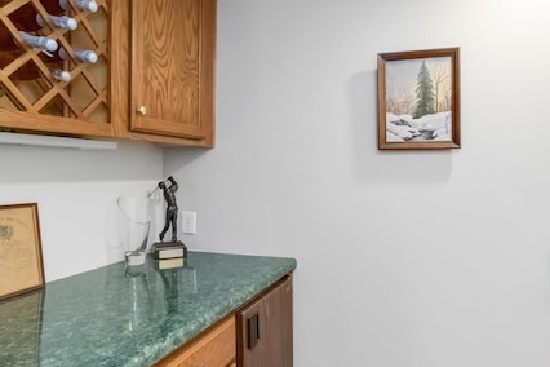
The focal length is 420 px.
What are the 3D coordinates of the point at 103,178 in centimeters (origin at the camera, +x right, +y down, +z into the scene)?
(-73, -2, 189)

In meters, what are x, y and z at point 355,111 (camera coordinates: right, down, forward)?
(0.37, -0.32, 1.85)

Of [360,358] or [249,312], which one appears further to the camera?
[360,358]

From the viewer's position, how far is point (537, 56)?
158cm

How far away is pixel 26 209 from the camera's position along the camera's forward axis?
1534mm

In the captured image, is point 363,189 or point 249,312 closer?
point 249,312

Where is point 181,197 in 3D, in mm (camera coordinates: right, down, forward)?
(-473, 73, 2195)

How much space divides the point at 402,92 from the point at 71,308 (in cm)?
145

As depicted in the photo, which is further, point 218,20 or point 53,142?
point 218,20

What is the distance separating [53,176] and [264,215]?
87 centimetres

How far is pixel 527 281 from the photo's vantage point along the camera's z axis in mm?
1573

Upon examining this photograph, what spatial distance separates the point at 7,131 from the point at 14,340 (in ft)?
2.10

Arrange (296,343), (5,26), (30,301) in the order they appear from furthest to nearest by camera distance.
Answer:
(296,343) → (30,301) → (5,26)

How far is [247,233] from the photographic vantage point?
2.05 m

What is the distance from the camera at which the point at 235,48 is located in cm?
209

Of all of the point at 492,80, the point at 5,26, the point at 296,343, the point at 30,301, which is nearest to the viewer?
the point at 5,26

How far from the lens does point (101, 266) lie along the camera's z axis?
6.04ft

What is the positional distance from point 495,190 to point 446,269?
39 centimetres

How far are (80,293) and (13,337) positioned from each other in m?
0.38

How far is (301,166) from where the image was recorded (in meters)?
1.95

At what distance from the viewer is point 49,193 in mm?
1648

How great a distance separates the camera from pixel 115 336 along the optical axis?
3.46 ft

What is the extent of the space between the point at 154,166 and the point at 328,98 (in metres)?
0.95
